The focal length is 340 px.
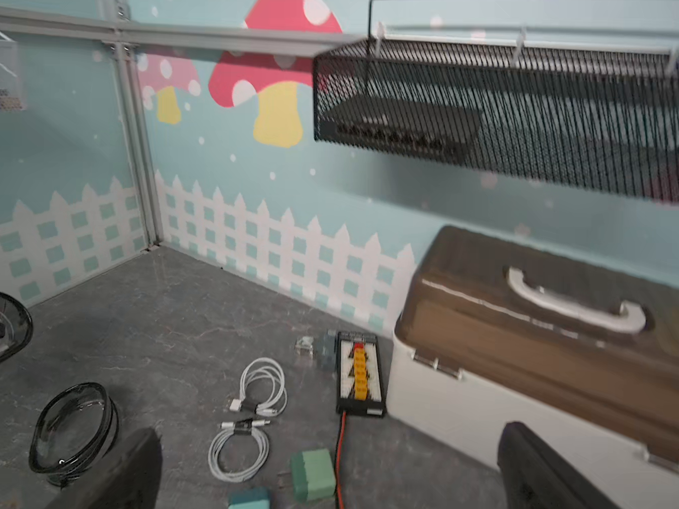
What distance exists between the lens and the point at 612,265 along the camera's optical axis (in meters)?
0.46

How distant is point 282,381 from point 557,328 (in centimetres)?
32.7

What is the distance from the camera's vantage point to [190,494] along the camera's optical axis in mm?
358

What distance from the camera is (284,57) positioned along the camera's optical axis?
559mm

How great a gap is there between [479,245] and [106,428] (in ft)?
1.62

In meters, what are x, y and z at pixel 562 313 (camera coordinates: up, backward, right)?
(-0.055, -0.344, 0.221)

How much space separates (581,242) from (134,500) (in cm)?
54.1

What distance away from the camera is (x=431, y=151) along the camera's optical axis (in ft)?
1.11

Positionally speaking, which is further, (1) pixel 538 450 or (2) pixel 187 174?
(2) pixel 187 174

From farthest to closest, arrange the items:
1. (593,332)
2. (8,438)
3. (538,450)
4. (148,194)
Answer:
(148,194), (8,438), (593,332), (538,450)

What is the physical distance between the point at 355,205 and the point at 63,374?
1.654 ft

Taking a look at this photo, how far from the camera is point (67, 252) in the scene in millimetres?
682

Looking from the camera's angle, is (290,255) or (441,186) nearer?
(441,186)

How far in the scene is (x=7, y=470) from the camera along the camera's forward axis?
1.163 ft

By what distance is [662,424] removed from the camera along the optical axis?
0.32 metres

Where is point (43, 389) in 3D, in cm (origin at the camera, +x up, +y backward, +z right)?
(-17.3, -44.3, -40.9)

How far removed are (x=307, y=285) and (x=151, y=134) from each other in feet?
1.57

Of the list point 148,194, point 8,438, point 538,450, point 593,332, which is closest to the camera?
point 538,450

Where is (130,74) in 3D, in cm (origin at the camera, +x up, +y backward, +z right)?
(35.1, -69.5, -43.9)

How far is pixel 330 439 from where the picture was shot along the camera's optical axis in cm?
43.3

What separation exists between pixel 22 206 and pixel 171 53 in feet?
1.26

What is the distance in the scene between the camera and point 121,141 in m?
0.73

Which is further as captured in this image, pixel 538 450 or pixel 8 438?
pixel 8 438
